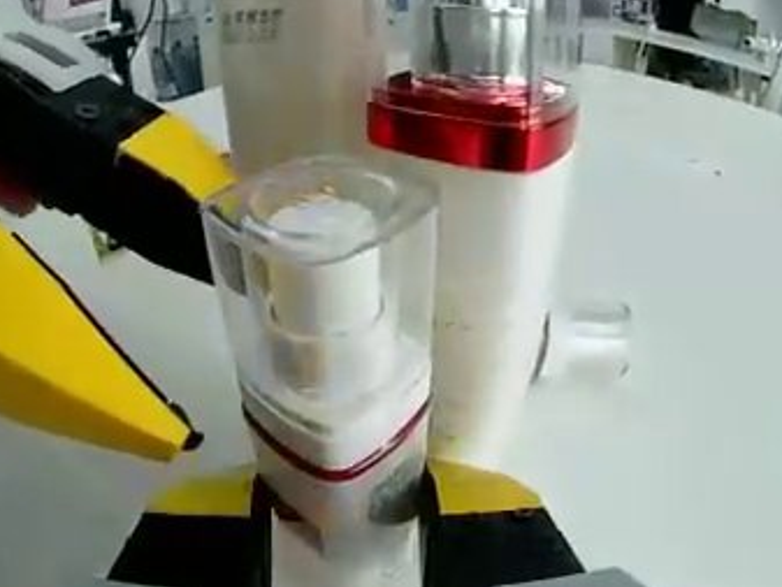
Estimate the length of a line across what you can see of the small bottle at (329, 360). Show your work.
True size ≈ 3.1 cm
Edges: (238, 379), (429, 340)
Size in the image = √((429 - 238)² + (379 - 340)²) = 195 px
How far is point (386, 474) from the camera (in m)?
0.083
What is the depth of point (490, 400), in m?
0.110
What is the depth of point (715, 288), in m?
0.233
